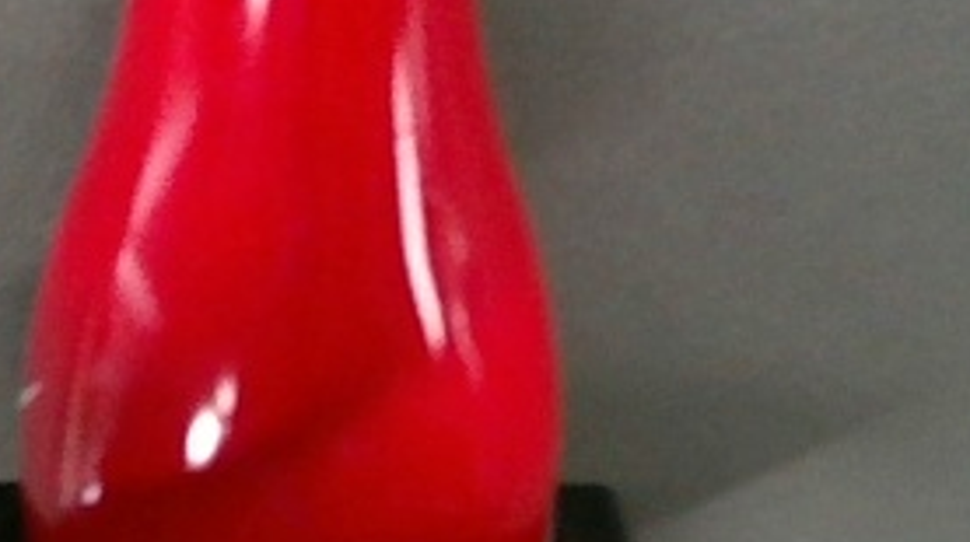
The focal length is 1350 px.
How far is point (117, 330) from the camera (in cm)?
11.9
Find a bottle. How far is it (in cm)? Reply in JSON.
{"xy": [292, 396], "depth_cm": 11.6}
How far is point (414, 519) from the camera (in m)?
0.120
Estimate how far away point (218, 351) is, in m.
0.116
